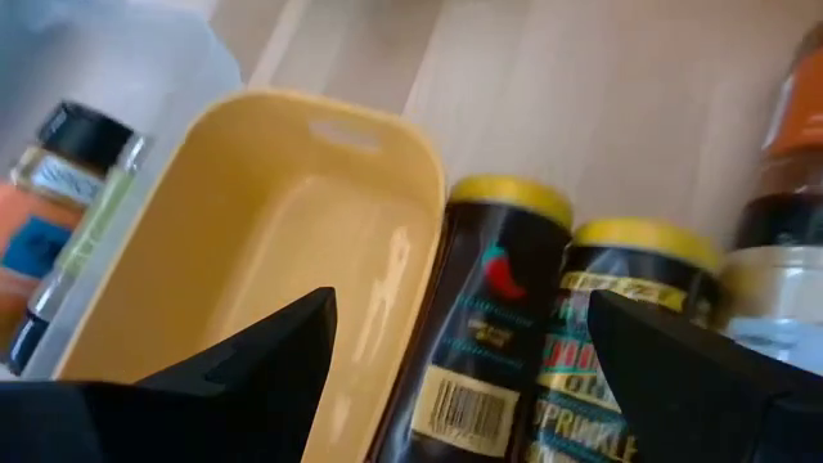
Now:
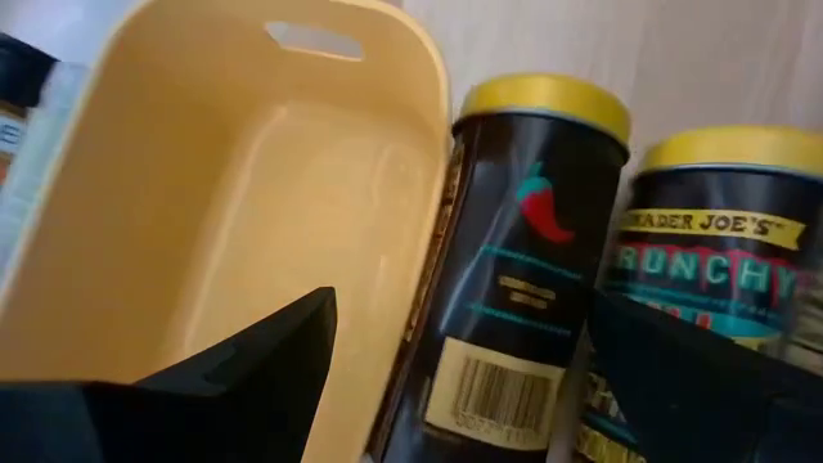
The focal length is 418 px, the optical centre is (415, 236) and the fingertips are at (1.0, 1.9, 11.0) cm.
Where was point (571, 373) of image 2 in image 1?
[524, 397]
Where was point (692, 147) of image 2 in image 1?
[606, 231]
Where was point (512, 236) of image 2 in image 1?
[480, 290]
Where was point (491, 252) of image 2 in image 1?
[465, 302]
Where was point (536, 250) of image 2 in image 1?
[498, 301]
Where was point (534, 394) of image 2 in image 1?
[492, 411]
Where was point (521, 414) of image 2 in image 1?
[481, 426]
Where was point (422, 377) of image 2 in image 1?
[409, 394]
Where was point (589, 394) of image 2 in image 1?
[538, 416]
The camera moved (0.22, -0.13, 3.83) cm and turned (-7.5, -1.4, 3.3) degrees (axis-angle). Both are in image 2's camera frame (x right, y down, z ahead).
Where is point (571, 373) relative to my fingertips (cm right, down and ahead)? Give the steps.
In image 1: (524, 397)
Lens distortion: small
Corrected for the turn = (524, 397) rotated by (7.5, 1.4, -3.3) degrees = (538, 331)
Disparity in y = 331 - 373 = -42 px
Pixels from centre = 331 - 236 = 95 px
Depth = (focal length * move down - pixels from centre * move ahead) / disparity = (418 * (-0.13) - 95 * 3.83) / (-42) = (-54.34 - 363.85) / (-42) = -418.19 / (-42) = 10.0 cm
Right of the camera = (x - centre x) * depth / focal length = (571 - 415) * 10.0 / 418 = 3.7 cm
Down from the camera = (y - centre y) * depth / focal length = (373 - 236) * 10.0 / 418 = 3.3 cm
Offset = (right, down, depth) - fingertips = (3.7, 3.3, 10.0) - (1.0, 1.9, 11.0) = (2.7, 1.4, -1.0) cm
Between the fingers? maybe
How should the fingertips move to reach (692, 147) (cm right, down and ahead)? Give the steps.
In image 1: (606, 231)
Lens distortion: small
Corrected for the turn = (606, 231) rotated by (7.5, 1.4, -3.3) degrees = (619, 164)
Disparity in x = 619 - 692 = -73 px
Pixels from centre = 619 - 415 = 204 px
Depth = (focal length * move right - pixels from centre * move ahead) / disparity = (418 * 0.22 - 204 * 3.83) / (-73) = (91.96 - 781.32) / (-73) = -689.36 / (-73) = 9.4 cm
Right of the camera = (x - centre x) * depth / focal length = (692 - 415) * 9.4 / 418 = 6.2 cm
Down from the camera = (y - centre y) * depth / focal length = (147 - 236) * 9.4 / 418 = -2.0 cm
Offset = (right, down, depth) - fingertips = (6.2, -2.0, 9.4) - (1.0, 1.9, 11.0) = (5.2, -3.9, -1.6) cm
Between the fingers? no
